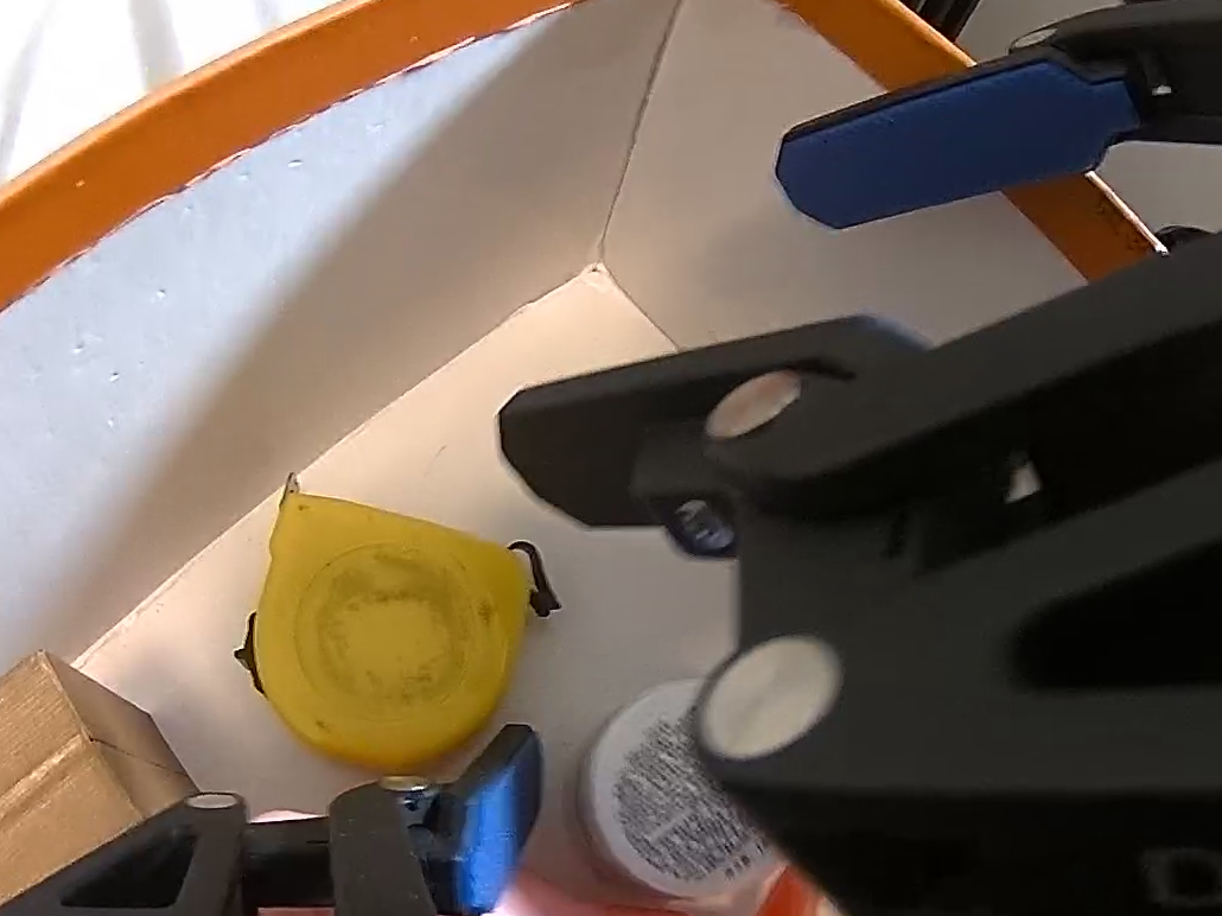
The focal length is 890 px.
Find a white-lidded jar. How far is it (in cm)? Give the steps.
Location: (657, 824)
Opposite edges: (621, 711), (707, 903)
Size in the image = √((707 − 621)² + (903 − 711)²) = 210 px
Physical size ≈ 3.6 cm
Distance from the camera = focal length × physical size ÷ size in the image = 890 × 3.6 ÷ 210 = 15.3 cm
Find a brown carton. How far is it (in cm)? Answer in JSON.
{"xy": [45, 764], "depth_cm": 9.6}
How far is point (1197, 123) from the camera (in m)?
0.089
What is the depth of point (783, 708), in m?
0.042
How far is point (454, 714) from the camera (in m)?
0.152
